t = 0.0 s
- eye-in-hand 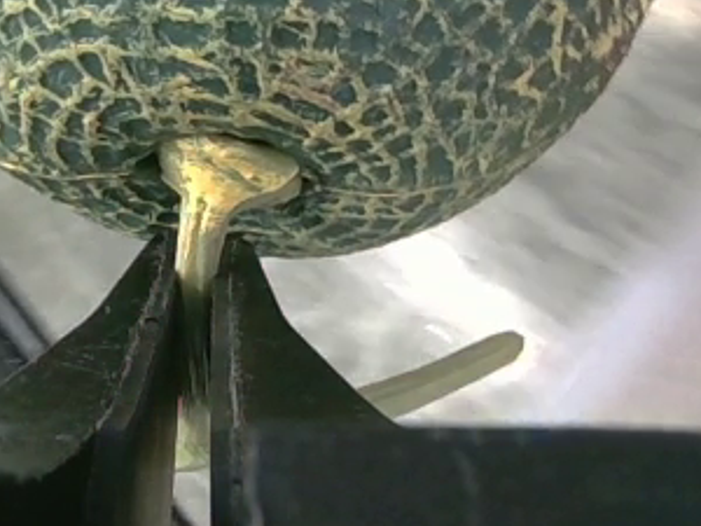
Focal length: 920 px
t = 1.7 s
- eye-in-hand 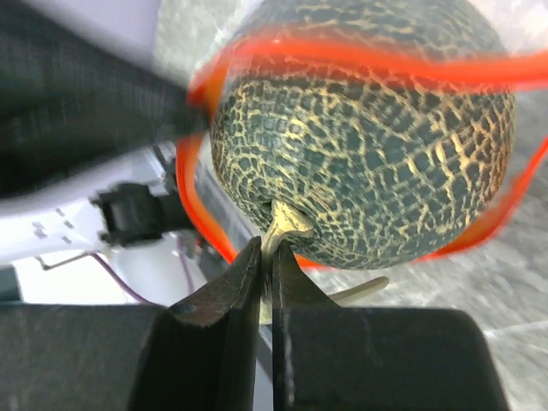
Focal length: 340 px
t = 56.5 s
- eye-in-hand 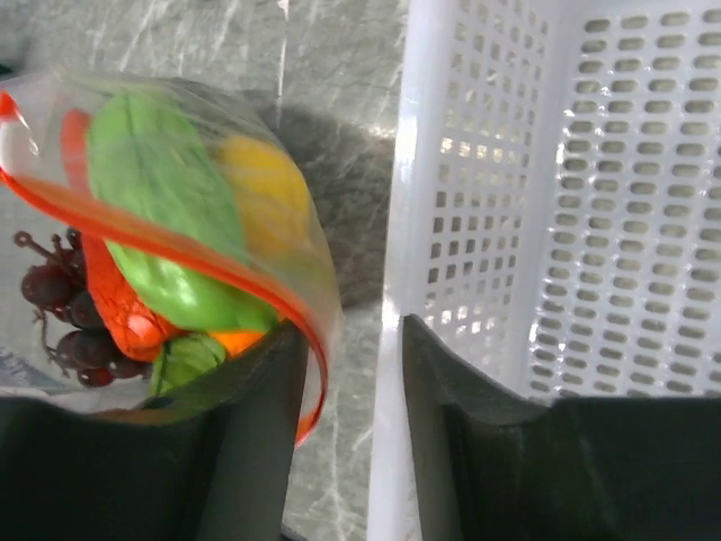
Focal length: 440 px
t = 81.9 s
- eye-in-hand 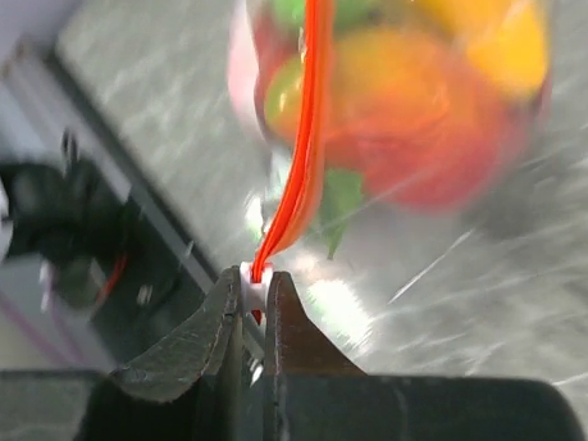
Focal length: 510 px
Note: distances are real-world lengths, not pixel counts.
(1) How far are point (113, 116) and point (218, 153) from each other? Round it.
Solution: roughly 15 cm
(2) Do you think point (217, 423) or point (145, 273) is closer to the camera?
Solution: Going with point (217, 423).
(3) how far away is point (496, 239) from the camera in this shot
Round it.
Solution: Approximately 40 cm.
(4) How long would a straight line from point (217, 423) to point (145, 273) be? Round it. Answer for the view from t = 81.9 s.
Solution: About 47 cm, straight-line.
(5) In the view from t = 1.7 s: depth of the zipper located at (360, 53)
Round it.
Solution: Somewhere near 9 cm.
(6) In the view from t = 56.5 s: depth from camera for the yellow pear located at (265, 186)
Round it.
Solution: That's 17 cm.
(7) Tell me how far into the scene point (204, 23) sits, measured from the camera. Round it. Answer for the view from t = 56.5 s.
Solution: I'd say 34 cm.
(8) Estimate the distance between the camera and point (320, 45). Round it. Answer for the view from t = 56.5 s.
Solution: Depth: 30 cm.
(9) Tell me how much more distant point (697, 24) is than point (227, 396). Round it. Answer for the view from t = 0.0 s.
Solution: It's 23 cm deeper.
